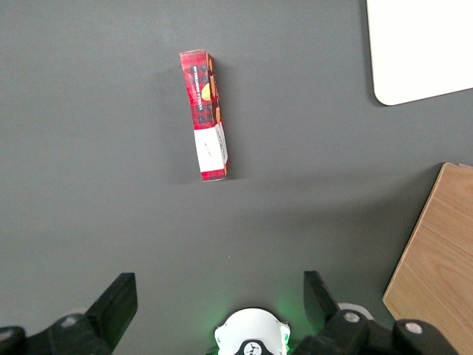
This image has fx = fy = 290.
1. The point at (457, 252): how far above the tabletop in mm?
Approximately 129 mm
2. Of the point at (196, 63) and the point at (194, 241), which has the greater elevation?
The point at (196, 63)
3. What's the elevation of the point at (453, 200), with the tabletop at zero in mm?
Approximately 67 mm
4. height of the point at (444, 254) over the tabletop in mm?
Approximately 107 mm
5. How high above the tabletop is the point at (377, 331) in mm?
Approximately 472 mm
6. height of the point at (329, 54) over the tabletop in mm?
Approximately 0 mm
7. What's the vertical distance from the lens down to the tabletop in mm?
Approximately 585 mm
